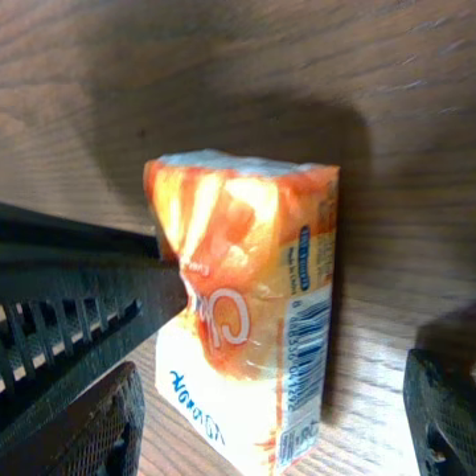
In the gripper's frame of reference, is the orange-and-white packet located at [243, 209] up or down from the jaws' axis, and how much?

You'd move 4.0 cm up.

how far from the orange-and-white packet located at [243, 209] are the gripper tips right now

It's 4.1 cm.

